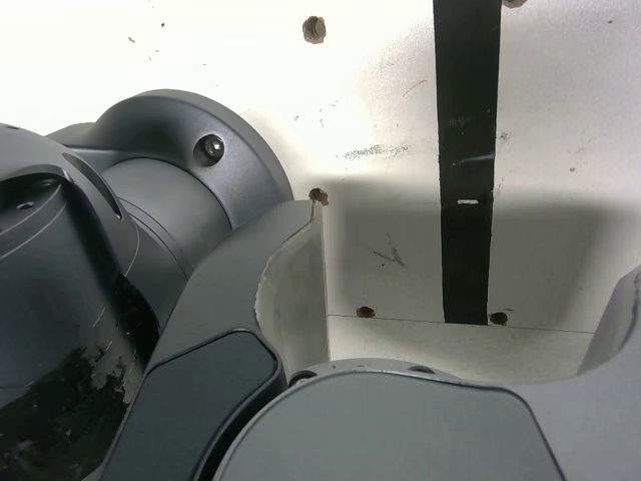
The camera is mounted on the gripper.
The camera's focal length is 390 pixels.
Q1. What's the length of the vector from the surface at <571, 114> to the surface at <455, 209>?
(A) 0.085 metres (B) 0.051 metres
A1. (B)

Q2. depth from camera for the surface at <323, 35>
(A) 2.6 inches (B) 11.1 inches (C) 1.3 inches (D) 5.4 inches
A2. (D)

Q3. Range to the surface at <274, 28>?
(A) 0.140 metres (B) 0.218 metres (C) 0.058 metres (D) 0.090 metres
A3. (A)

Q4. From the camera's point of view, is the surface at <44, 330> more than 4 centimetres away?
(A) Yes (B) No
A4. (A)

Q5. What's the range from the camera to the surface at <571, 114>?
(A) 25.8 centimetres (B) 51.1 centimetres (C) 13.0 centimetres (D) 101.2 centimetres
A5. (C)

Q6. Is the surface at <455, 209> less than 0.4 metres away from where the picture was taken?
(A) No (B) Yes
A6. (B)

